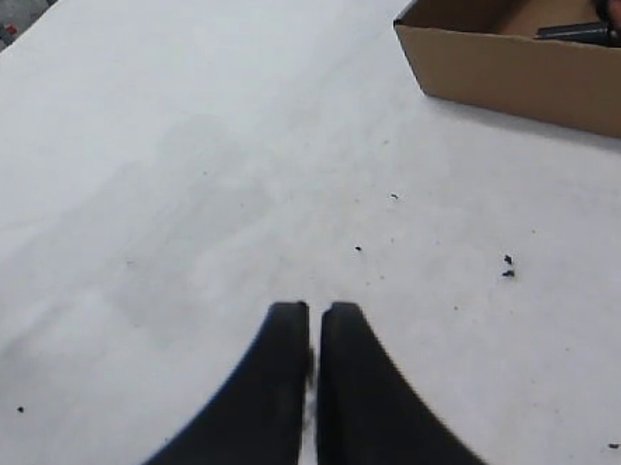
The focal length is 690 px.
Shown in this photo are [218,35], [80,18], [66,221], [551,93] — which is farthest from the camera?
[80,18]

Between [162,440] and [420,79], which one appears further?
[420,79]

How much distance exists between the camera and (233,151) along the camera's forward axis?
416 mm

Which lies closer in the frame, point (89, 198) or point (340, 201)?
point (340, 201)

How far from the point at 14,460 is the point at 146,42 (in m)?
0.360

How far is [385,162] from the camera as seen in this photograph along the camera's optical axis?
1.146 ft

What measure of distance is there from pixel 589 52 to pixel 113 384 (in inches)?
10.33

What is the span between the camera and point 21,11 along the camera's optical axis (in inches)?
81.67

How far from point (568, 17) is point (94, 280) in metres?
0.298

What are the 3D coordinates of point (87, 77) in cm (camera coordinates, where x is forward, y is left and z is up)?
(58.2, 19.1, 13.3)

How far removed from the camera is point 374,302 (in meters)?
0.297

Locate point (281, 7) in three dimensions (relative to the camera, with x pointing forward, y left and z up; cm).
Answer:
(50.8, 2.2, 17.0)

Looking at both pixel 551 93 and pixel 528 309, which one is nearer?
pixel 528 309

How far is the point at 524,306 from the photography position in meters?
0.264

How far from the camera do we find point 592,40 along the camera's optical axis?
0.326 metres

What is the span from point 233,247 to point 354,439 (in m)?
0.285

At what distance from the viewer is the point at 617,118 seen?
11.54 inches

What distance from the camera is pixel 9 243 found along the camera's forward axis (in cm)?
46.2

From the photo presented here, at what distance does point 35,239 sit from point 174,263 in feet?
0.429

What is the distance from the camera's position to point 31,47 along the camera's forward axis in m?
0.696

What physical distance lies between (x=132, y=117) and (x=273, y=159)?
0.521 feet

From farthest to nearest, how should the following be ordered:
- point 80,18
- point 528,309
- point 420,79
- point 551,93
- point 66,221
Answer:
point 80,18
point 66,221
point 420,79
point 551,93
point 528,309

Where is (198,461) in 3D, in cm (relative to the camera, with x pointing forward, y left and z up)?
(7.4, 1.2, -2.4)
